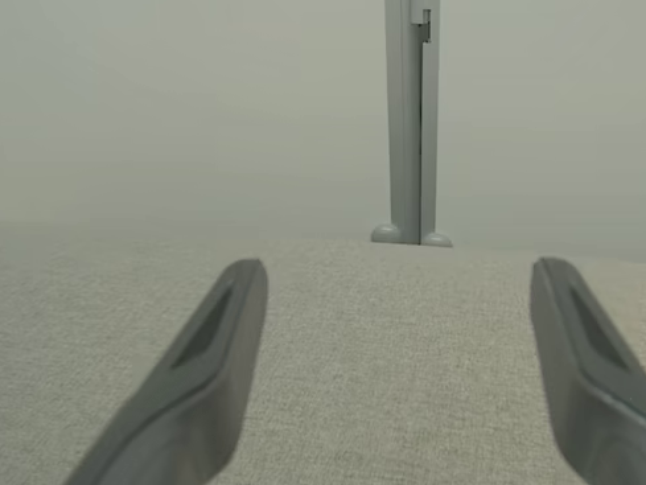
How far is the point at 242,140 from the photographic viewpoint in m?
0.84

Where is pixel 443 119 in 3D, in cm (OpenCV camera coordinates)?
(13.9, -14.2, 73.9)

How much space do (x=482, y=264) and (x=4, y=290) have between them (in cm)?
31.9

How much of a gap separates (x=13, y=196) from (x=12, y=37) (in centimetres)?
23.2

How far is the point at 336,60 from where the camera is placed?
29.91 inches

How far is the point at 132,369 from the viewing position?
34.4cm

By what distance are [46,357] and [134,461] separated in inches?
12.42

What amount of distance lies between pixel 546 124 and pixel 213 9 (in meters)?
0.41

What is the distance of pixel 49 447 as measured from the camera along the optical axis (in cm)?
29.6

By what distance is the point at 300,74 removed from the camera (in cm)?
78.1

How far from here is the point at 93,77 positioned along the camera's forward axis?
0.86 metres

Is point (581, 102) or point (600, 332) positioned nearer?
point (600, 332)

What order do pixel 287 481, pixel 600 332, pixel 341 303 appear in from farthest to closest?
pixel 341 303 → pixel 287 481 → pixel 600 332

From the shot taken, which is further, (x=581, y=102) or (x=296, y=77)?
(x=296, y=77)

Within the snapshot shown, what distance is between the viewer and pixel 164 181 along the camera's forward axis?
2.953ft

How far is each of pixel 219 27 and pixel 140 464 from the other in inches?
30.38

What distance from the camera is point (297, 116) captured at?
805 millimetres

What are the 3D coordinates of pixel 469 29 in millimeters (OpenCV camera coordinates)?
(158, -230, 685)

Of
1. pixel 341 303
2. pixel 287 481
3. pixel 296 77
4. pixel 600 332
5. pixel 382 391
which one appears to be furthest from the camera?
pixel 296 77

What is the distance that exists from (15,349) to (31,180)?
0.66 metres

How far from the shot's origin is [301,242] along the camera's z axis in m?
0.50

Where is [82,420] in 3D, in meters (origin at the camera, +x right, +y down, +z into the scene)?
(-0.109, 0.081, 0.310)
